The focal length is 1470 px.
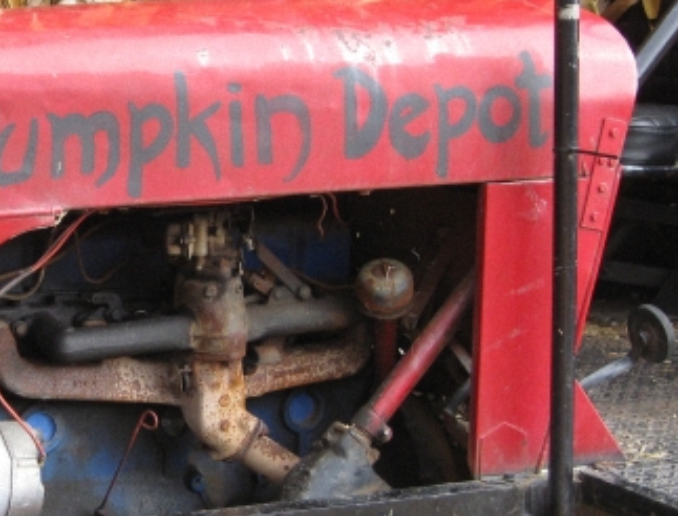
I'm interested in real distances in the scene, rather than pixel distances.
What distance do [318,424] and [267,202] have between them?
448 mm

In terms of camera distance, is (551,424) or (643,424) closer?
(551,424)

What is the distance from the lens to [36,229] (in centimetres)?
234

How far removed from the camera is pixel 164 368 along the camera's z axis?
249cm

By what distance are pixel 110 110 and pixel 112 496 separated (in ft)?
2.45

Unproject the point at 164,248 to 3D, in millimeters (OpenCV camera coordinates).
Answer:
(-302, -17, 2541)

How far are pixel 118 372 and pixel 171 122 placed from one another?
481mm

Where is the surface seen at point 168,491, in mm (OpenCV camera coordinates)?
(-305, 421, 2619)

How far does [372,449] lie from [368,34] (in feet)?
2.27

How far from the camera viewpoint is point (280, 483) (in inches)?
99.2

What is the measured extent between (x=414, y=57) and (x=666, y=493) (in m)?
0.81

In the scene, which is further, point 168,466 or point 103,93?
point 168,466

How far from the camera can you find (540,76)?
242 cm

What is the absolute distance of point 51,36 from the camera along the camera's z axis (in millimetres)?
2197

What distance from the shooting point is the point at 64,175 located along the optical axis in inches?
85.4

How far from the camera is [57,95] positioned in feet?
7.07

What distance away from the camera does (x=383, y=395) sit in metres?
2.49

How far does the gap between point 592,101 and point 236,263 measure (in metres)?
0.64

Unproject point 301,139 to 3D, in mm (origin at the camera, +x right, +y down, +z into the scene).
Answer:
(-59, -184, 2294)

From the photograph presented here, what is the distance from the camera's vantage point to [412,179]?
2.37 meters
